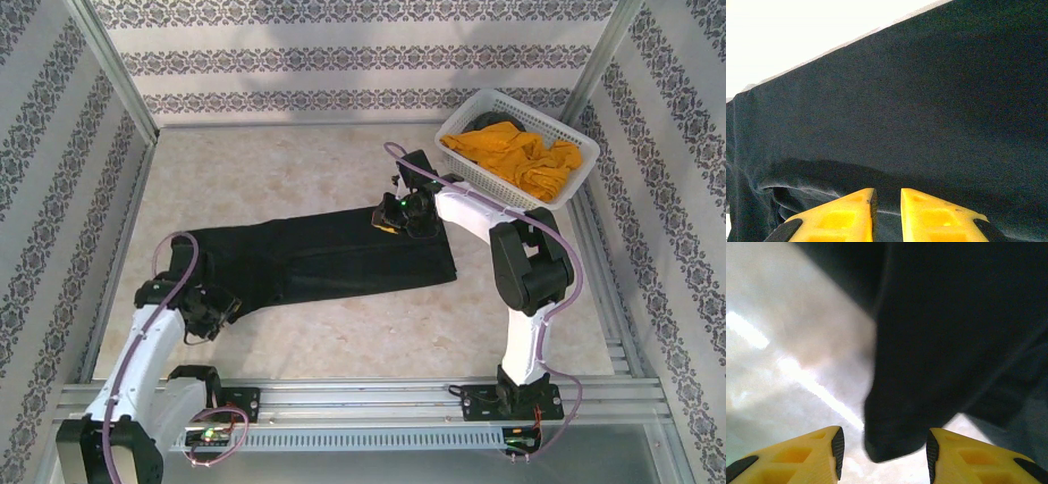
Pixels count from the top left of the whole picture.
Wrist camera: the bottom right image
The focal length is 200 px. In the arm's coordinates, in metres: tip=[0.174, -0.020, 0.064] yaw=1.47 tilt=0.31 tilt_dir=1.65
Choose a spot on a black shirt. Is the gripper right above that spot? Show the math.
Black shirt: pixel (952, 342)
Where the gripper would land: (861, 382)
Gap right in the picture ≈ 0.066 m
Gap up in the picture ≈ 0.028 m
Picture right, in the arm's axes = (cos(yaw), sin(yaw)) = (cos(1.47), sin(1.47)) = (0.101, 0.995)
Picture up, in the arm's axes = (-sin(yaw), cos(yaw)) = (-0.995, 0.101)
Move = gap right × picture right + gap up × picture up = 0.066 × (0.101, 0.995) + 0.028 × (-0.995, 0.101) = (-0.021, 0.068) m
New position = tip + move = (0.174, -0.020) + (-0.021, 0.068) = (0.153, 0.048) m
Distance to move = √((-0.021)² + 0.068²) = 0.071 m
Lined up (within 0.02 m)? 0.071 ≥ 0.02, so no
